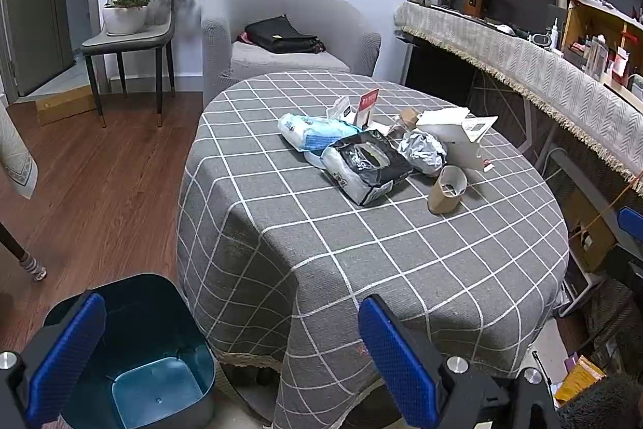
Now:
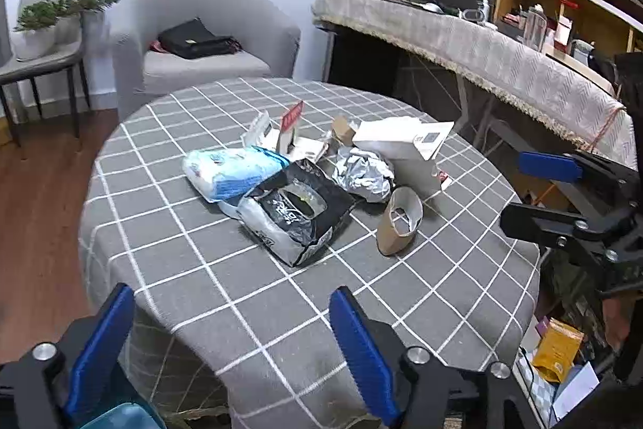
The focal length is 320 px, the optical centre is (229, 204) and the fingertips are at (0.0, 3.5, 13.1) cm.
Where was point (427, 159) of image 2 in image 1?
[473, 141]
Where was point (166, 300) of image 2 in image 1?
[260, 211]
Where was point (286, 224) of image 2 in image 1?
[358, 169]
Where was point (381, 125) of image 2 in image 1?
[439, 114]
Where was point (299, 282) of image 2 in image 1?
[363, 216]
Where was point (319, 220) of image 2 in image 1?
[384, 171]
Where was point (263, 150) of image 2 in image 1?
[344, 122]
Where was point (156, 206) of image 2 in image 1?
[254, 151]
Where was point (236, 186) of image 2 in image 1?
[321, 141]
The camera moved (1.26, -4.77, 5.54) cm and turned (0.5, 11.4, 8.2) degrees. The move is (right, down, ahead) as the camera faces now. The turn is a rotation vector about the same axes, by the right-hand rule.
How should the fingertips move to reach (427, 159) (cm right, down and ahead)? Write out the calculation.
Match in image 1: (473, 141)
Lens distortion: too large to triangulate
Depth: about 20.1 cm
Right of the camera: about 14.6 cm
Down from the camera: about -3.3 cm
From the fingertips = (right, down, depth) - fingertips = (14.6, -3.3, 20.1) - (0.0, 3.5, 13.1) = (14.6, -6.8, 7.0) cm
Would closing now pinch that exact spot? no
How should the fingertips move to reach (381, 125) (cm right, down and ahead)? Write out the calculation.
Match in image 1: (439, 114)
Lens distortion: too large to triangulate
Depth: about 23.8 cm
Right of the camera: about 12.6 cm
Down from the camera: about -6.6 cm
From the fingertips = (right, down, depth) - fingertips = (12.6, -6.6, 23.8) - (0.0, 3.5, 13.1) = (12.6, -10.1, 10.7) cm
Would closing now pinch that exact spot? no
